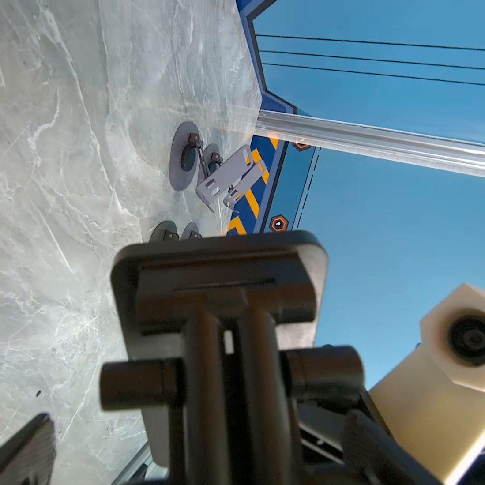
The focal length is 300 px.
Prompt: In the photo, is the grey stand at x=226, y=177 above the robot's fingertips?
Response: Yes.

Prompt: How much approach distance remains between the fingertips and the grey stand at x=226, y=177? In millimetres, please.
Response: Still 312 mm.

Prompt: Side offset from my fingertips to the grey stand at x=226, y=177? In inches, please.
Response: From here, 1.3 in right.

